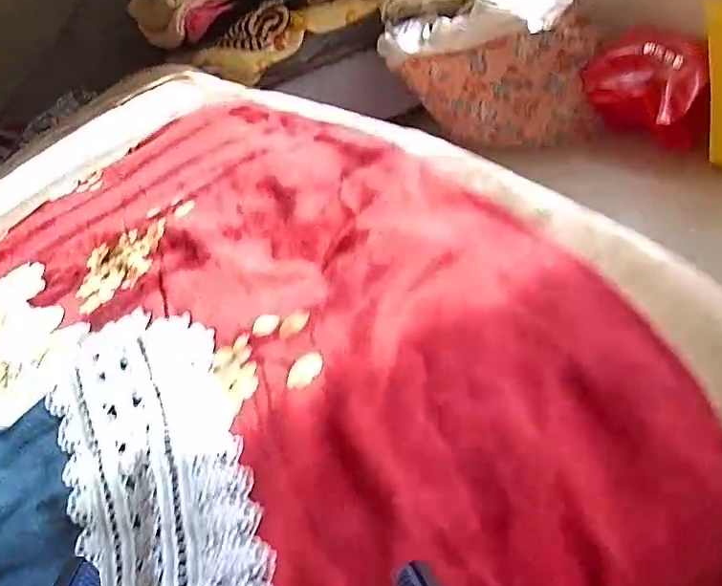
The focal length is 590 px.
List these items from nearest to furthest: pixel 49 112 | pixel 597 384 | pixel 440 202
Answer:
pixel 597 384
pixel 440 202
pixel 49 112

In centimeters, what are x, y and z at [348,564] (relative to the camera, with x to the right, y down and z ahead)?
(-0.2, 8.3, 16.8)

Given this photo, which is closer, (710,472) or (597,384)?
(710,472)

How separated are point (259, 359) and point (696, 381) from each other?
0.187m

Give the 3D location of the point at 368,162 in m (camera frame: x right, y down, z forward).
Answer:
(0.007, -0.083, 0.369)

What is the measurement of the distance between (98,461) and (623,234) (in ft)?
0.879

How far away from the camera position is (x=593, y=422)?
0.188 m

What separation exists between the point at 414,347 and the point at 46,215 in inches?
23.53

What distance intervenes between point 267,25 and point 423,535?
1642 millimetres

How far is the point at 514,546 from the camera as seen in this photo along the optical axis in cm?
16.1

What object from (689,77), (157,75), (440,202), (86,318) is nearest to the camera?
(440,202)

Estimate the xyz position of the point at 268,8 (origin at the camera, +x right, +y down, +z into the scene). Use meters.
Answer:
(-0.223, -0.837, 1.548)

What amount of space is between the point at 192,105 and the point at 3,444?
0.751 metres

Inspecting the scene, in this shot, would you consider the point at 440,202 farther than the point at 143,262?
No

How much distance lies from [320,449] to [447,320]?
0.075 m

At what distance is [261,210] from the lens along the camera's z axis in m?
0.376

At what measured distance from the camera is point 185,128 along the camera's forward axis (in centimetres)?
67.2

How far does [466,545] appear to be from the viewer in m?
0.164

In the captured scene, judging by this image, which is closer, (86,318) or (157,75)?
(86,318)

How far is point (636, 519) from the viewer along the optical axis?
162 millimetres

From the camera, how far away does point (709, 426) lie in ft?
0.585

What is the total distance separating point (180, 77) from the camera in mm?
1212

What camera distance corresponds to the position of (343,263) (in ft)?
1.001
